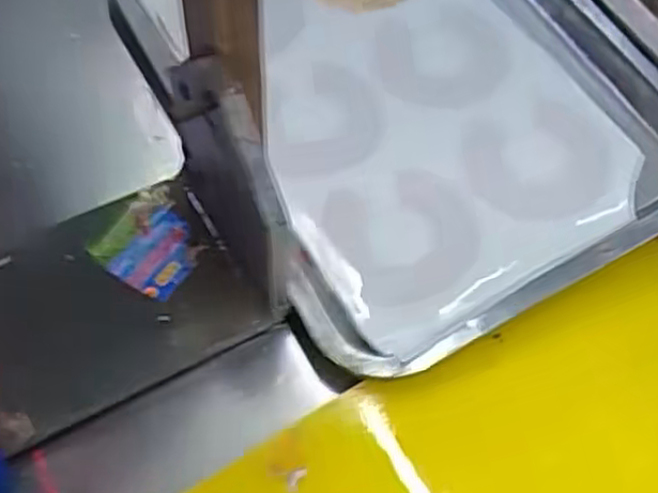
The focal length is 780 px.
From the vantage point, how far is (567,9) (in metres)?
0.495

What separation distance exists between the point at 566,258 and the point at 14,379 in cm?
30.3

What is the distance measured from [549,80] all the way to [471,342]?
184 millimetres

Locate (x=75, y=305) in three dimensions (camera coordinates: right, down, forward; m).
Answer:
(-0.131, 0.030, 0.417)

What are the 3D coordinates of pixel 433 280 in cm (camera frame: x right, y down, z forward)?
(5.3, 1.7, 39.2)

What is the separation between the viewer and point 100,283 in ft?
1.338

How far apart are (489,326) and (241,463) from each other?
13.2 centimetres

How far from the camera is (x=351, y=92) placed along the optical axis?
460 mm

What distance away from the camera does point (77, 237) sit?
0.402 meters

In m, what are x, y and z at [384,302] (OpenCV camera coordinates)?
(0.029, 0.028, 0.397)

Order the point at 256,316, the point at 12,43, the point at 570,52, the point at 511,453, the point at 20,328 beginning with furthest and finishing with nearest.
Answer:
the point at 12,43
the point at 570,52
the point at 20,328
the point at 256,316
the point at 511,453

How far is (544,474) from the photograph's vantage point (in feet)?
1.110

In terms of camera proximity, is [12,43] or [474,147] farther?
[12,43]

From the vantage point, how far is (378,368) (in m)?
0.370

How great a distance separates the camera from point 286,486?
0.344m

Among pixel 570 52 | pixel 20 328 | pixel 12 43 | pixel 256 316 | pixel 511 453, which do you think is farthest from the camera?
pixel 12 43

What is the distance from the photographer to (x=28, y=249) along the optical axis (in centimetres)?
40.4

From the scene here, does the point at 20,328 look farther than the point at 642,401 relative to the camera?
Yes

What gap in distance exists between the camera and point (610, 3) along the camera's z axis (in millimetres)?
490

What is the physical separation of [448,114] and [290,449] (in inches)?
8.46

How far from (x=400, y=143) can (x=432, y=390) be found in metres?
0.146

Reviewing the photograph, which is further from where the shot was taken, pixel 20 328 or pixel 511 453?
pixel 20 328
